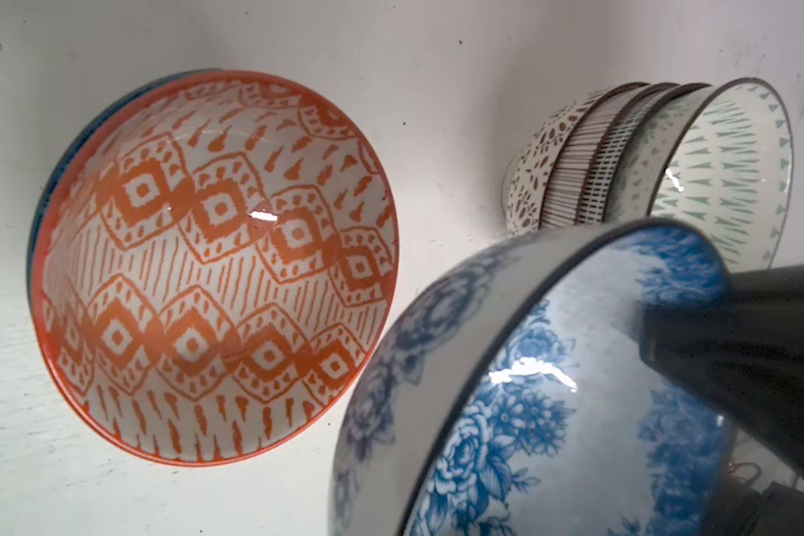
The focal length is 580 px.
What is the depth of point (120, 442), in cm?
17.0
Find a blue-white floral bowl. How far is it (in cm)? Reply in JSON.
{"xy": [524, 460], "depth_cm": 17.2}
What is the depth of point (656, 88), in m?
0.26
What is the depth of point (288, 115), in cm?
18.6
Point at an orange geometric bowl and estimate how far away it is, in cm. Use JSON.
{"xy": [215, 231], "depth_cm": 22.3}
